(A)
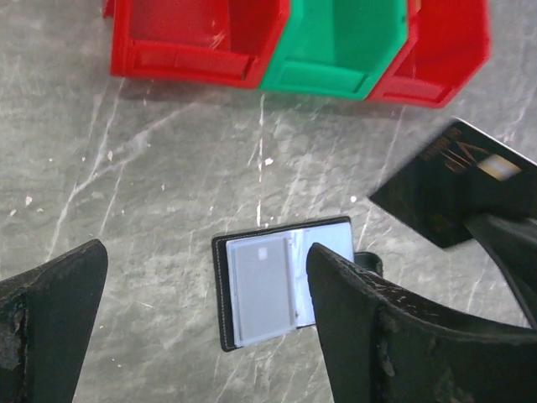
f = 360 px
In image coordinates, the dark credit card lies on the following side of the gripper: right.
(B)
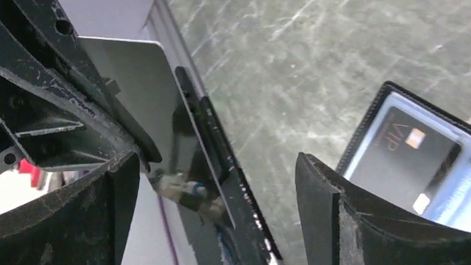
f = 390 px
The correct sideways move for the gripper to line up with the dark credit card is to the right.
